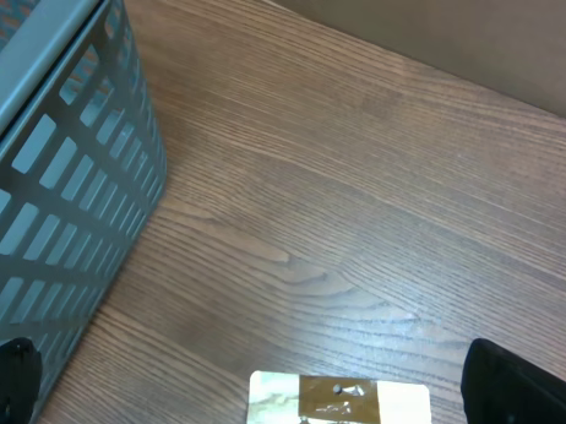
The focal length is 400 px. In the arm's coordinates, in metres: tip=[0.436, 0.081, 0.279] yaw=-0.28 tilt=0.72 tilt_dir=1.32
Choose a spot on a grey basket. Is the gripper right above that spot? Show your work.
Grey basket: at (4, 226)
Where the gripper would land: (252, 339)
Offset right in the picture ≈ -0.102 m
Offset up in the picture ≈ 0.049 m
Picture right, in the arm's axes = (cos(yaw), sin(yaw)) = (cos(-0.28), sin(-0.28)) = (0.961, -0.276)
Picture up, in the arm's axes = (-sin(yaw), cos(yaw)) = (0.276, 0.961)
Move = offset right × picture right + offset up × picture up = -0.102 × (0.961, -0.276) + 0.049 × (0.276, 0.961) = (-0.084, 0.075) m
Target = tip + move = (0.436, 0.081) + (-0.084, 0.075) = (0.352, 0.156) m
Distance to move = √((-0.084)² + 0.075²) = 0.113 m
Lined up (within 0.02 m)? 0.113 ≥ 0.02, so no
